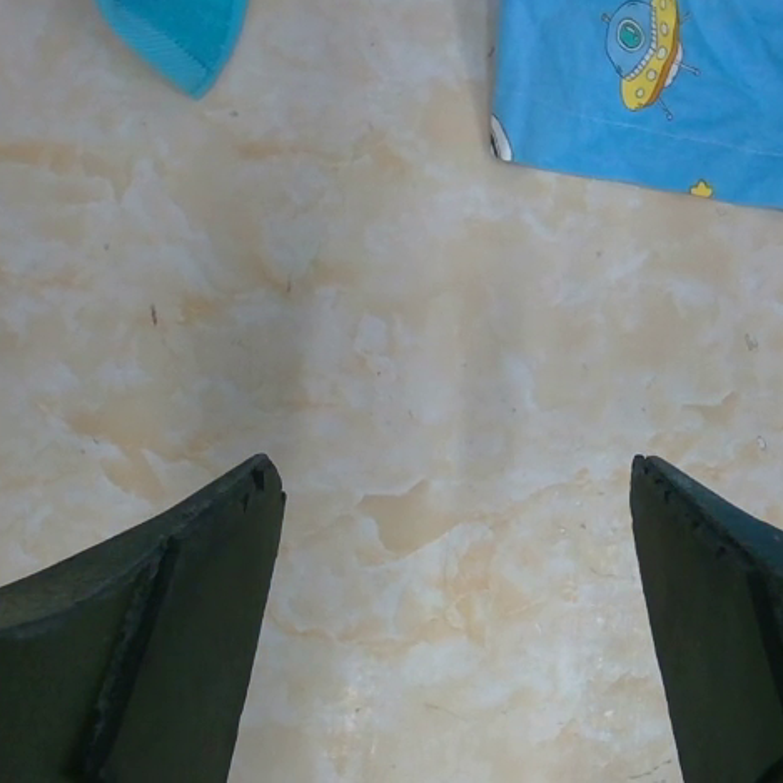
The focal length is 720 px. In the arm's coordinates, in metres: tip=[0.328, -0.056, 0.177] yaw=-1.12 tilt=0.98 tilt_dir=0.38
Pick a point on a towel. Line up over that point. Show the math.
Towel: pixel (670, 80)
Where the gripper would land: (410, 468)
Gap right in the image ≈ 0.116 m
Gap up in the image ≈ 0.177 m
Image right, in the arm's axes = (cos(yaw), sin(yaw)) = (cos(-1.12), sin(-1.12)) = (0.436, -0.900)
Image up, in the arm's axes = (-sin(yaw), cos(yaw)) = (0.900, 0.436)
Move = gap right × image right + gap up × image up = 0.116 × (0.436, -0.900) + 0.177 × (0.900, 0.436) = (0.210, -0.027) m
Target = tip + move = (0.328, -0.056) + (0.210, -0.027) = (0.538, -0.083) m
Length of the move = √(0.210² + (-0.027)²) = 0.212 m
Lined up to begin with (within 0.02 m)? 0.212 ≥ 0.02, so no
